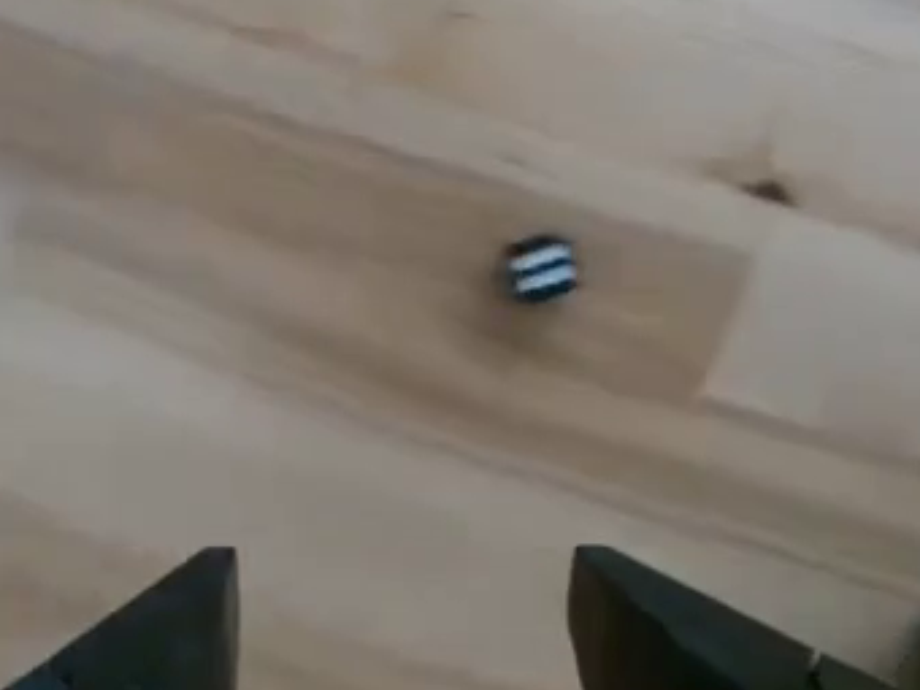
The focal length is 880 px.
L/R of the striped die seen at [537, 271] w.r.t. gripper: Right.
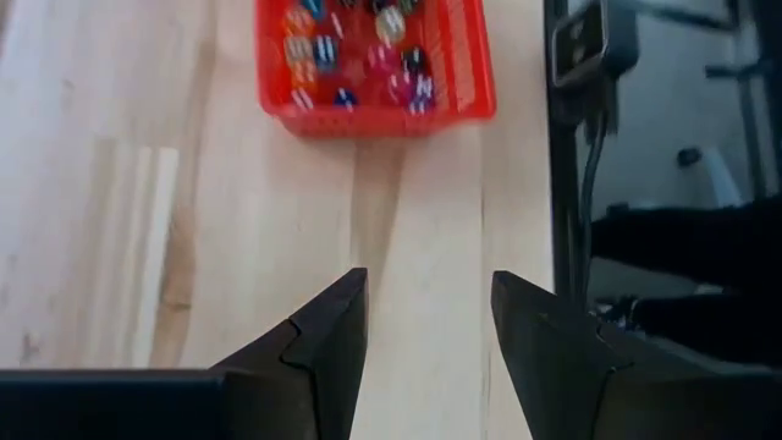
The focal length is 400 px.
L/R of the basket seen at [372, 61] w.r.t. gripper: Left.
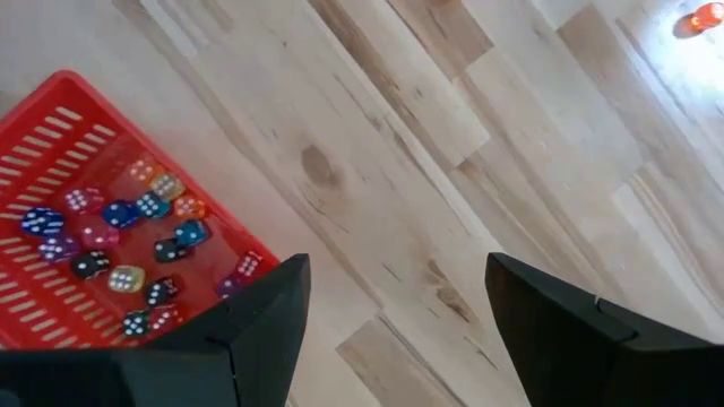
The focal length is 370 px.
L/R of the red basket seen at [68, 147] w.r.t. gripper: Left.
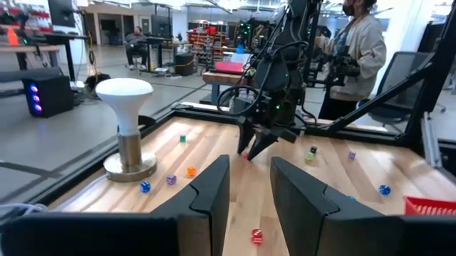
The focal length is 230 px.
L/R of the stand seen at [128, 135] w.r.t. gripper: Left.
